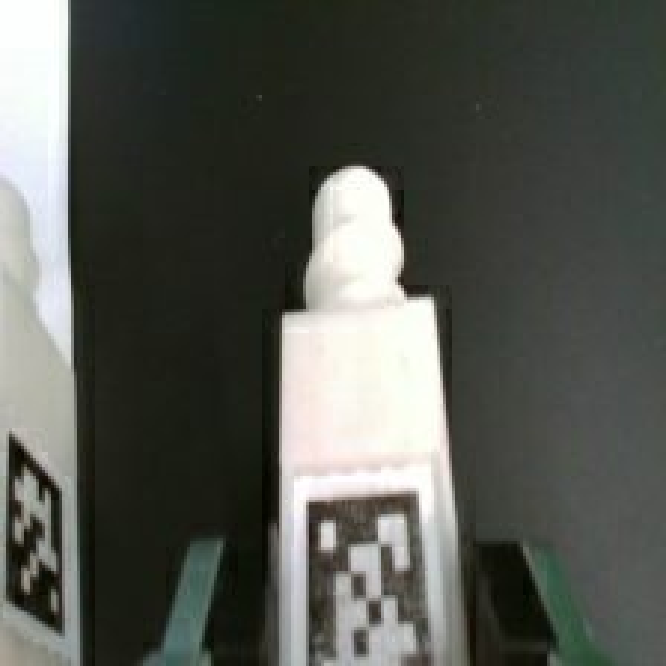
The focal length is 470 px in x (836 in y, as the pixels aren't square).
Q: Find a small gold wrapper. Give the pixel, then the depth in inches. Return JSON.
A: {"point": null, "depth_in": null}
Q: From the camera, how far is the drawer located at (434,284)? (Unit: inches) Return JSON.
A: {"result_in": null}
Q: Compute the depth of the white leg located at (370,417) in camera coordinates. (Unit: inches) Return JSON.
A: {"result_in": 3.0}
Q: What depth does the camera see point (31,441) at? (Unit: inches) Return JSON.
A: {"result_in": 4.0}
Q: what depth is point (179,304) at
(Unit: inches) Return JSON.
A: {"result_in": 5.3}
